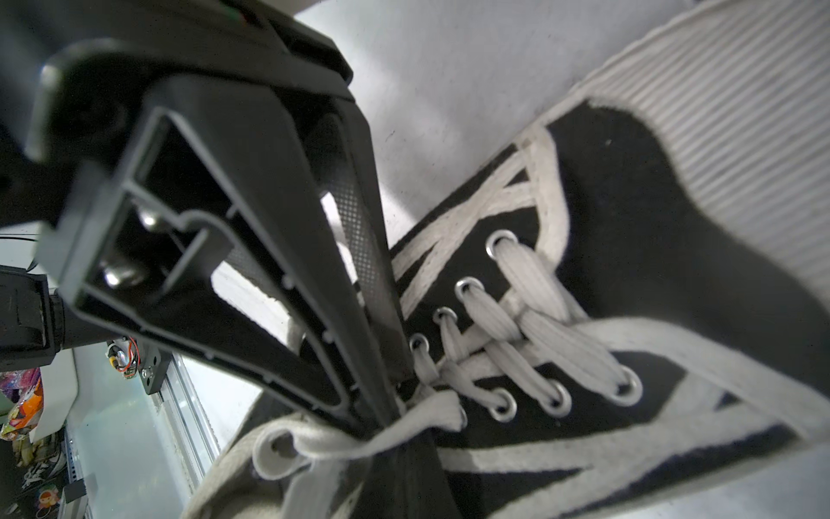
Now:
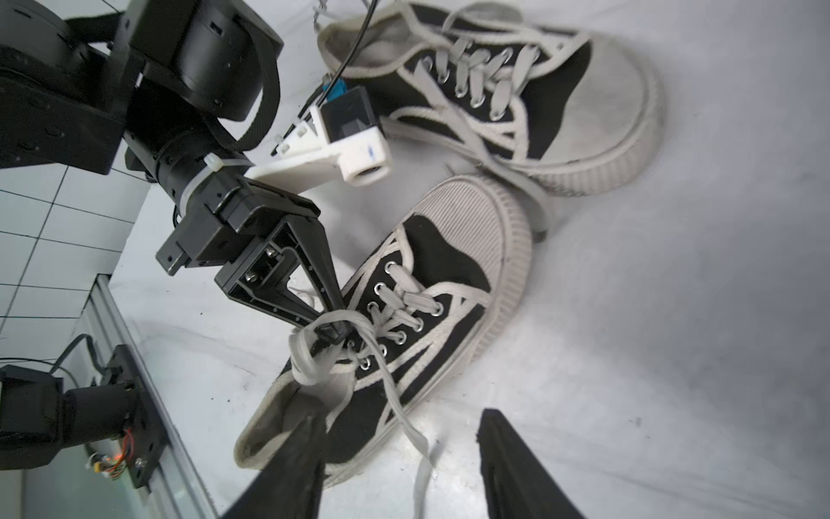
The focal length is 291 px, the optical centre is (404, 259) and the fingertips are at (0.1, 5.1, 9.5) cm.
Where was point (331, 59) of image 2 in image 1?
out of view
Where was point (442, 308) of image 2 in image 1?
[641, 390]
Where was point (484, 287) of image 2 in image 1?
[817, 382]
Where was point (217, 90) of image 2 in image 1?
out of view
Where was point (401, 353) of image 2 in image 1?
[496, 447]
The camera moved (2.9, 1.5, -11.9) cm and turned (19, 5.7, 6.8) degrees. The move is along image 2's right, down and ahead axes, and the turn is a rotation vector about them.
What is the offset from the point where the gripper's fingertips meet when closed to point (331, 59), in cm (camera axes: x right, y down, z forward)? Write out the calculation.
Match in image 1: out of view, so can't triangulate
Estimated depth ≈ 21.6 cm
Right of the camera ≈ -5.4 cm
Down from the camera ≈ -13.9 cm
Offset = (right, down, depth) − fingertips = (-5.4, -13.9, 21.6) − (0.1, 5.1, 9.5) = (-5.5, -19.0, 12.1) cm
Is that point where the fingertips would close? no
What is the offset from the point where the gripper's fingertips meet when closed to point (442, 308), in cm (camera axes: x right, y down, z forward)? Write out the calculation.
Match in image 1: (641, 390)
Lens distortion: small
Without the rotation = (641, 390) rotated by (-19, -5.7, -6.8) degrees = (660, 478)
Shift in x = 660 − 442 = 218 px
Pixels from centre = 660 − 404 = 256 px
Depth = (focal length × move right − pixels from centre × move ahead) / shift = (291 × 2.9 − 256 × (-11.9)) / 218 = (843.9 − (-3046.4)) / 218 = 3890.3 / 218 = 17.8 cm
Right of the camera ≈ 2.4 cm
Down from the camera ≈ 2.8 cm
Offset = (right, down, depth) − fingertips = (2.4, 2.8, 17.8) − (0.1, 5.1, 9.5) = (2.3, -2.3, 8.3) cm
Is that point where the fingertips would close? no
